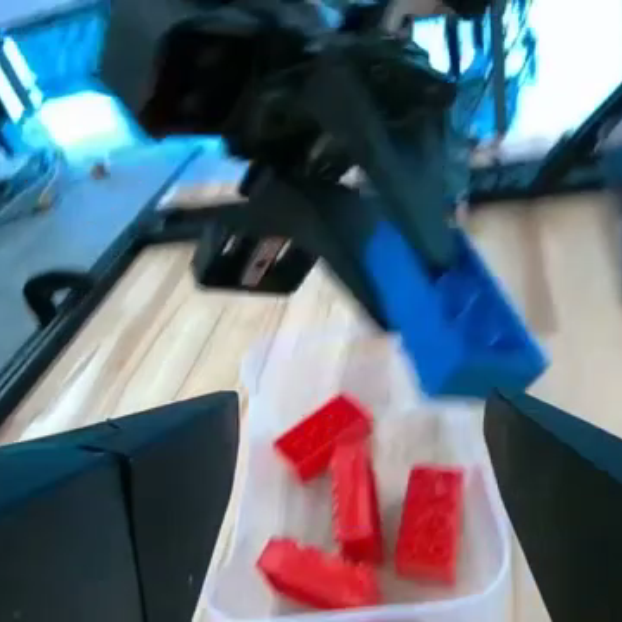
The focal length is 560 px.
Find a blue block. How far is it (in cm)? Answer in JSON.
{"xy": [474, 353], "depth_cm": 15.4}
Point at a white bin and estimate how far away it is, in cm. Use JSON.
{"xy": [301, 368], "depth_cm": 48.4}
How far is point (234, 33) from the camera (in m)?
0.20
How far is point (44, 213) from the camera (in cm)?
349.2
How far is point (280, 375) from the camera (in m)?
0.48
